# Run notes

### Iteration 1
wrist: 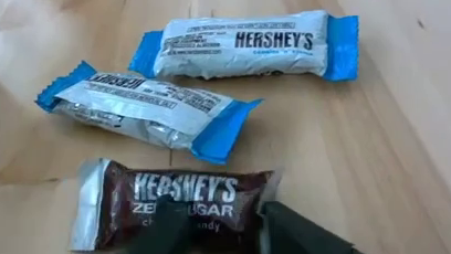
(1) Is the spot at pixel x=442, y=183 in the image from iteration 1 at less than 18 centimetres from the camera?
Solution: Yes
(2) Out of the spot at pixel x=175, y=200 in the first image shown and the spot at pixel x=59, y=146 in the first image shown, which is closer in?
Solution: The spot at pixel x=175, y=200 in the first image shown

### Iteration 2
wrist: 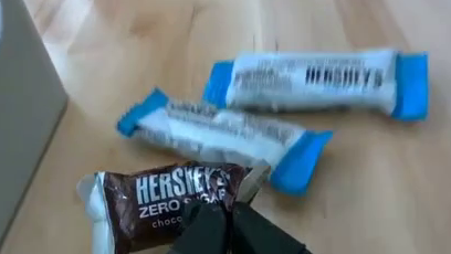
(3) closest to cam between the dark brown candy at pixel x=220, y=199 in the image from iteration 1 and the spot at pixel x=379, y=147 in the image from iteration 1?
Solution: The dark brown candy at pixel x=220, y=199 in the image from iteration 1
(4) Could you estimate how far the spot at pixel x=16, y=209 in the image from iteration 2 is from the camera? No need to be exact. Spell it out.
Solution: Fifteen centimetres
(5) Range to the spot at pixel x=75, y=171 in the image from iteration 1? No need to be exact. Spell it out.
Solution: Thirteen centimetres
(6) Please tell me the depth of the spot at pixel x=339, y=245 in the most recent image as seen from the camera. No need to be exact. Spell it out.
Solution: Twelve centimetres
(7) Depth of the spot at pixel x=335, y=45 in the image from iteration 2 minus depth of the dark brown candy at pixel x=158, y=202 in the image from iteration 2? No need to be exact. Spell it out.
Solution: Nine centimetres
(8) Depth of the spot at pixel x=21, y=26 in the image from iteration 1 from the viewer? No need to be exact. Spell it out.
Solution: Twenty-one centimetres
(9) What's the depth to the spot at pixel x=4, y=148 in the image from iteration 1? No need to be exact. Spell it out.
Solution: Fifteen centimetres
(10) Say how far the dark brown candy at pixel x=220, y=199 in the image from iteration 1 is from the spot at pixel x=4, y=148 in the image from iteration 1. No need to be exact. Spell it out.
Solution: Ten centimetres
